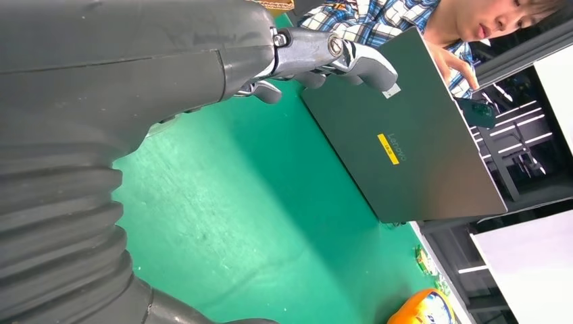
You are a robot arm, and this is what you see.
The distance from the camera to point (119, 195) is 186 mm.
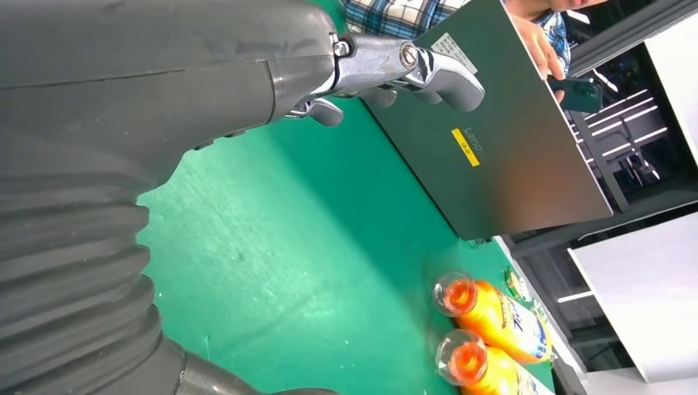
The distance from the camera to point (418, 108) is 479 mm.
